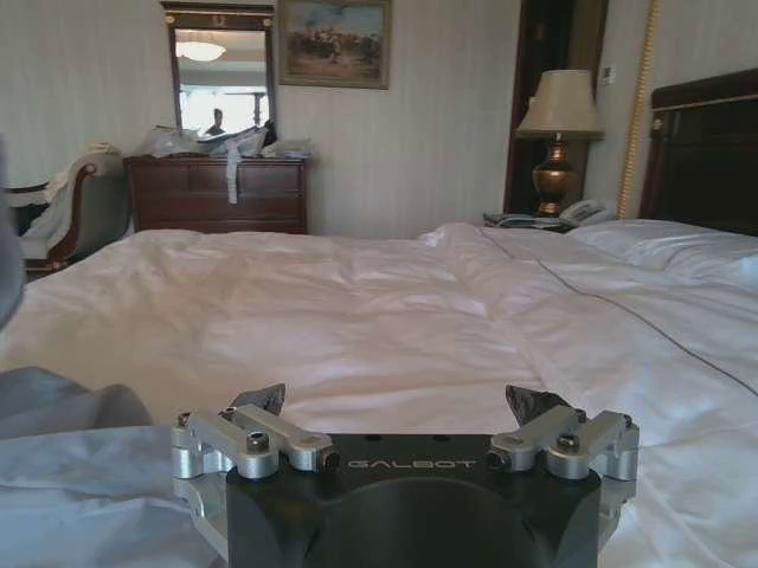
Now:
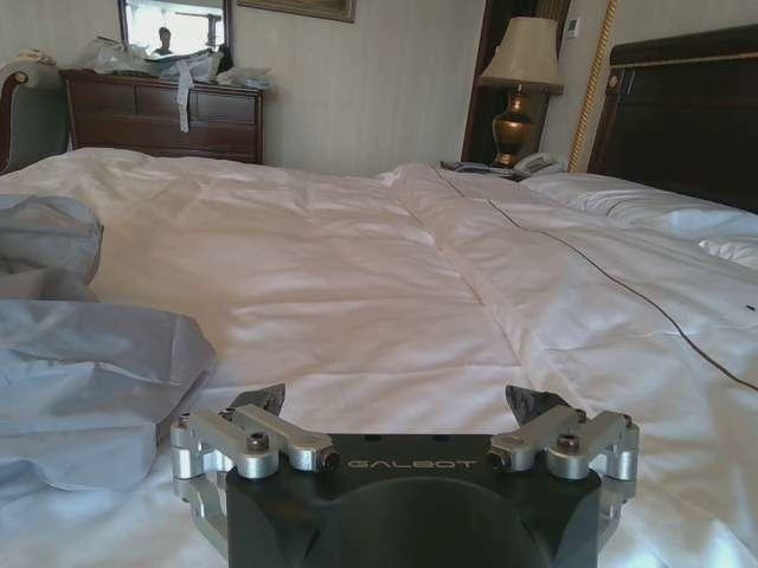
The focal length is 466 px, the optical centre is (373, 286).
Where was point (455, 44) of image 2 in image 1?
[488, 99]
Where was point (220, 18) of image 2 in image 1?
[265, 95]
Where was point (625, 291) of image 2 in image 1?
[706, 367]
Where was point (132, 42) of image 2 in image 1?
[185, 126]
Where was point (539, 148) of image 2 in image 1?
[584, 195]
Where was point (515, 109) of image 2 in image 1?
[555, 158]
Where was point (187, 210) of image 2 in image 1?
[236, 291]
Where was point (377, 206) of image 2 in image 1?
[422, 272]
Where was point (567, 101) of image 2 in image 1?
[610, 146]
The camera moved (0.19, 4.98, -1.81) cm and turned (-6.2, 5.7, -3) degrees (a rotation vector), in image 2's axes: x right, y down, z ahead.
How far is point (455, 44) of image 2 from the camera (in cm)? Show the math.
Match in image 1: (488, 99)
Lens distortion: small
With the camera's turn undone = (488, 99) rotated by (6.2, -5.7, 3) degrees = (455, 48)
Parallax in y = 48 − 44 = 4 px, too small to triangulate
Estimated depth ≈ 349.9 cm
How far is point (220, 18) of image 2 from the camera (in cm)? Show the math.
Match in image 1: (265, 95)
Lens distortion: small
With the camera's turn undone = (265, 95) rotated by (6.2, -5.7, 3) degrees = (220, 19)
Parallax in y = 19 − 18 = 1 px, too small to triangulate
Estimated depth ≈ 313.8 cm
